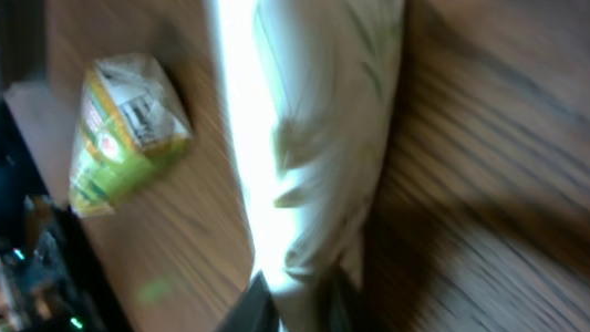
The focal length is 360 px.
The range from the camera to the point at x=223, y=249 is 20.2 centimeters.
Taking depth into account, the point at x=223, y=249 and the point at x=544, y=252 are 15.4 centimeters apart.
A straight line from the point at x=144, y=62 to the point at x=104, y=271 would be 26.5 centimeters long.
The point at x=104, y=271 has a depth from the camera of 36.9 centimeters.
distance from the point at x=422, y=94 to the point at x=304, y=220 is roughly 5.4 centimeters
